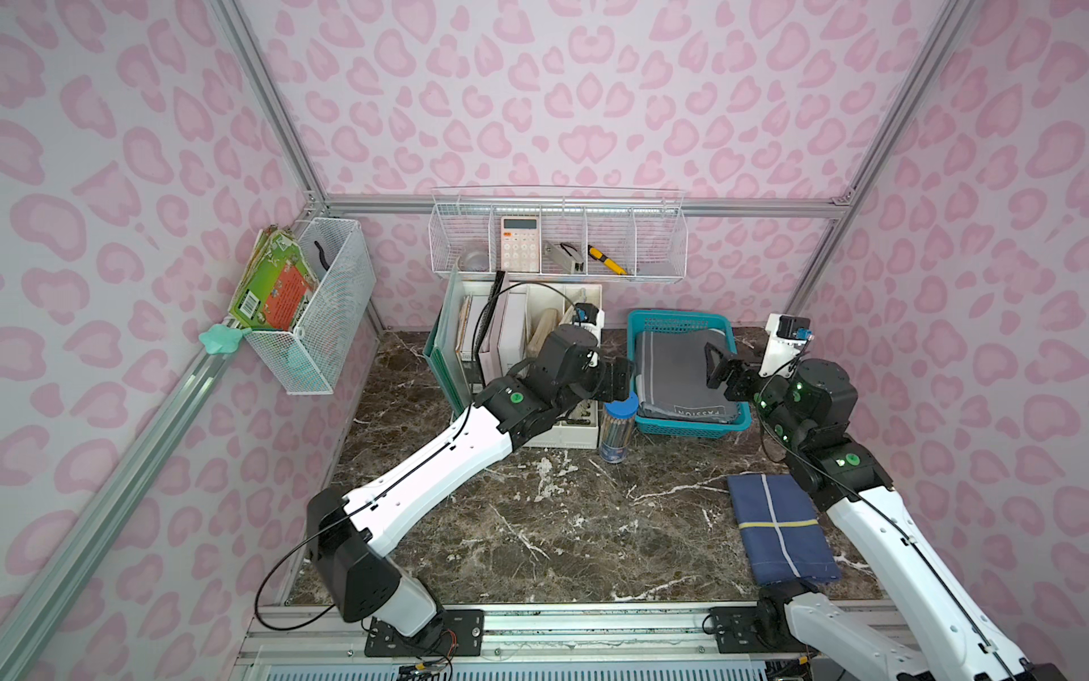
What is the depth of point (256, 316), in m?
0.704
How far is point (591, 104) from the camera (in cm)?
83.5
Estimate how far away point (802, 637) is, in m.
0.615
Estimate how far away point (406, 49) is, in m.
0.766
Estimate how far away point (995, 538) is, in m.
0.684
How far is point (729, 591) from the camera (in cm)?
79.2
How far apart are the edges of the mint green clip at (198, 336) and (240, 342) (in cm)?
5.3
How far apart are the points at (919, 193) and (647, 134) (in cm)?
53.2
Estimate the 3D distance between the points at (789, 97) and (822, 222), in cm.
32.5
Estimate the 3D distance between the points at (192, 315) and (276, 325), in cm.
11.4
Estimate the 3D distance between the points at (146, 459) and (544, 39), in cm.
89.0
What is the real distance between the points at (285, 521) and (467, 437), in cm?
63.9
